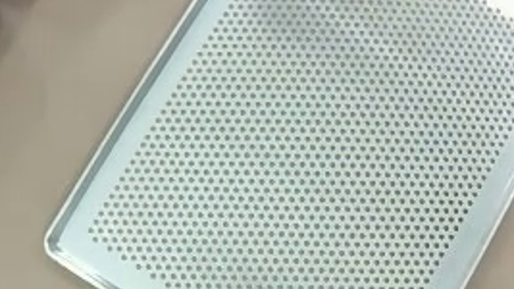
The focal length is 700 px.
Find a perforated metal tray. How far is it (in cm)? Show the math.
Position in the image: (295, 193)
Endpoints: (164, 48), (486, 244)
Apparent size = sqrt((486 - 164)^2 + (244 - 48)^2) = 377 px
Actual size ≈ 30.9 cm
Distance from the camera = focal length * actual size / apparent size = 700 * 30.9 / 377 = 57.4 cm
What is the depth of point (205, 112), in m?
0.56
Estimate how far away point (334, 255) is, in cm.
54.5
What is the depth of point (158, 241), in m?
0.56
